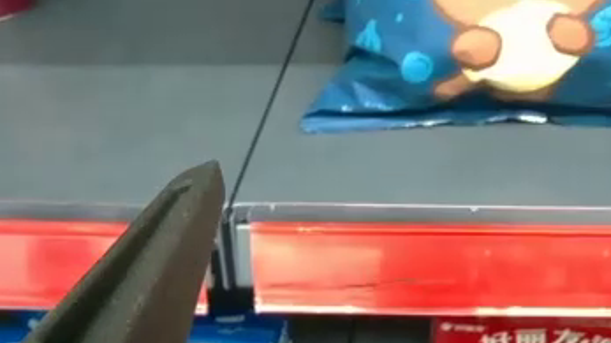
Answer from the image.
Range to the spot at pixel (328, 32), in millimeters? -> 371
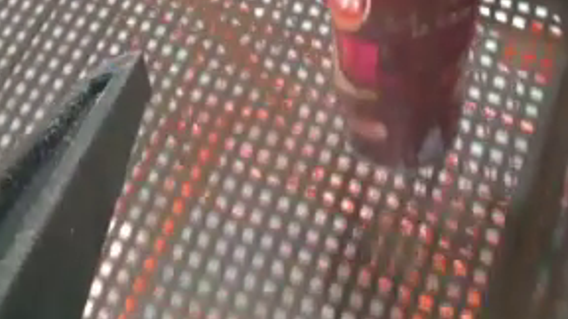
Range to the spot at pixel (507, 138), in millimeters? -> 353
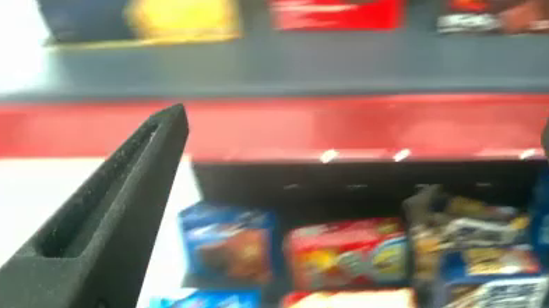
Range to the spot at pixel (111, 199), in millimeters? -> 98
